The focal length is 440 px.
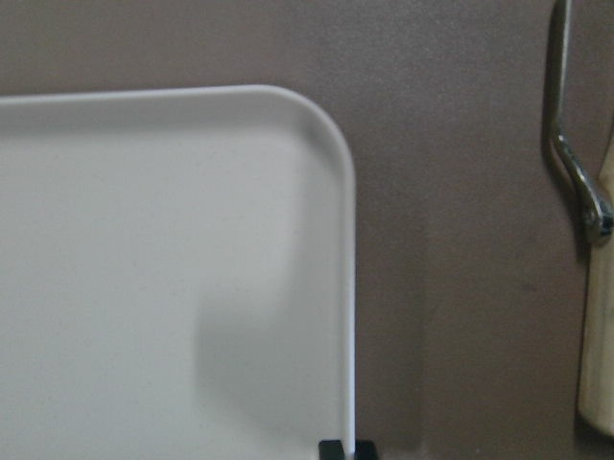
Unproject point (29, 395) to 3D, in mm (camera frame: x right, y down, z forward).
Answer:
(-110, 66, 174)

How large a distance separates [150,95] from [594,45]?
0.516 ft

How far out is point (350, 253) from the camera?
6.16 inches

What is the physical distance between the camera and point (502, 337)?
0.15m

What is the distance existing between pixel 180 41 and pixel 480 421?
0.569 ft

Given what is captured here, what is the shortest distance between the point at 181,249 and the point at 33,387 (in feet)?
0.27

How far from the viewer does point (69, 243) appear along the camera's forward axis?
17.4 centimetres

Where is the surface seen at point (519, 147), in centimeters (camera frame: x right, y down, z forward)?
(7.1, -2.8, 15.0)

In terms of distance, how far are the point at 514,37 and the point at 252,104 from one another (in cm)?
9.4

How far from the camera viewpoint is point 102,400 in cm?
17.0

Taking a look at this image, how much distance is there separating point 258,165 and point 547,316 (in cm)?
11.2

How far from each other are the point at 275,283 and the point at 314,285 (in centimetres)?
1.4

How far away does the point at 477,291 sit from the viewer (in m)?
0.15

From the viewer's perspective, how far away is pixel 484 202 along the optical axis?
15.0cm

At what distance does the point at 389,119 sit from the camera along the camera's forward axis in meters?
0.16

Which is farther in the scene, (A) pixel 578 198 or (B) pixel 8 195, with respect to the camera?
(B) pixel 8 195

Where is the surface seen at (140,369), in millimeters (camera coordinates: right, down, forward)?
(-64, 54, 169)

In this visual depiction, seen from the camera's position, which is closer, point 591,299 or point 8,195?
point 591,299

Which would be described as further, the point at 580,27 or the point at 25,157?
the point at 25,157

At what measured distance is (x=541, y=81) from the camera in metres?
0.15

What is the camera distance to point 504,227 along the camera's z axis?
0.489 feet
